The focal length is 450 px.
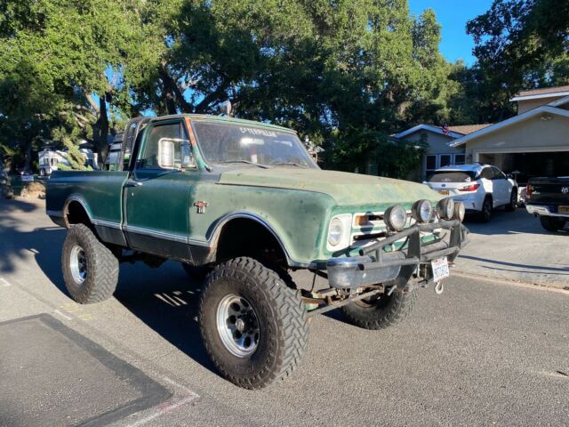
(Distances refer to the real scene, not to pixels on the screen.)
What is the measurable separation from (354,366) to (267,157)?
2.18 m

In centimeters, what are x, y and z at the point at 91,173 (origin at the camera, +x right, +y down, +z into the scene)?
(-230, -48, 540)

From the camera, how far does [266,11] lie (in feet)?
65.5

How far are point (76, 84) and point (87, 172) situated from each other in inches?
518

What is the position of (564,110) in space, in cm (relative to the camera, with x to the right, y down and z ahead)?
(925, -340, 1502)

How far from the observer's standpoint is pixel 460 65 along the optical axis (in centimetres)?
4031

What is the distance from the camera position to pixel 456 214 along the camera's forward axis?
13.0ft

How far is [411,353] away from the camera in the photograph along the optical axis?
4.11 m

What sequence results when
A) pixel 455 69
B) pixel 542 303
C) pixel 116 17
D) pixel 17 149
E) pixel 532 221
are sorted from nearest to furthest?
pixel 542 303 → pixel 532 221 → pixel 116 17 → pixel 455 69 → pixel 17 149

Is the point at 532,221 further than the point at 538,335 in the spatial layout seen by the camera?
Yes

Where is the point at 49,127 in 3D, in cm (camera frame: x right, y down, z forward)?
(-2169, -791, 4188)

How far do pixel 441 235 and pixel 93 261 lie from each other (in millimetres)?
3764

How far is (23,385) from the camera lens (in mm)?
3457

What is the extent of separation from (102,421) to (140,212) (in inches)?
81.4

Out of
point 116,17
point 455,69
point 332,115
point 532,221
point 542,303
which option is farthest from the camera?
point 455,69

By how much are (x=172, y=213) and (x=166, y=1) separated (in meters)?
17.5

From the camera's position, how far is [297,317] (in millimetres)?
3213

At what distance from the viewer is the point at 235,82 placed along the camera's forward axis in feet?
68.7

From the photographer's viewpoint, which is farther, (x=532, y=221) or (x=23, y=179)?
(x=23, y=179)

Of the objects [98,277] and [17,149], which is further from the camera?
[17,149]

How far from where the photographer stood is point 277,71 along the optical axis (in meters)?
21.0

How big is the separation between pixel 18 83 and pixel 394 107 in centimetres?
2124

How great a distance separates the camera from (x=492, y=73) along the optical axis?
1523 cm
